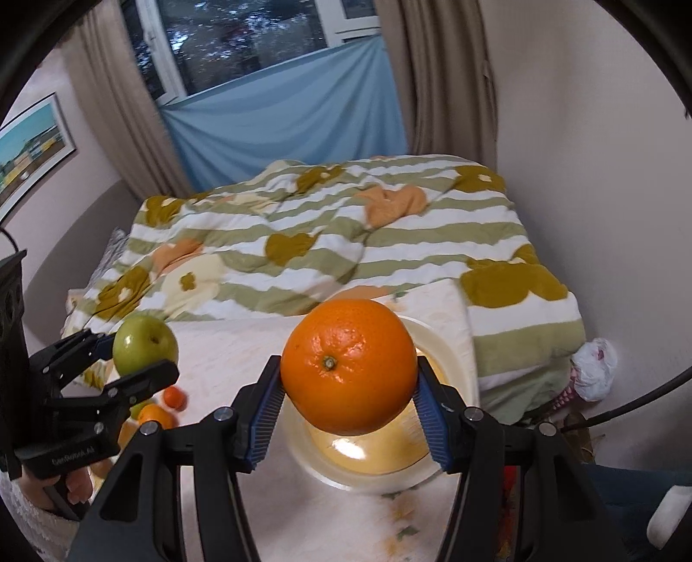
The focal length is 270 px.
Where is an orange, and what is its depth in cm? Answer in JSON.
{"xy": [349, 367], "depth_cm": 8.9}
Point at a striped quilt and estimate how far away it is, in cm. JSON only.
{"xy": [294, 237], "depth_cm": 76.8}
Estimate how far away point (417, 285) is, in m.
0.539
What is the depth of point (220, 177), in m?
1.414
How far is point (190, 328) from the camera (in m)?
0.419
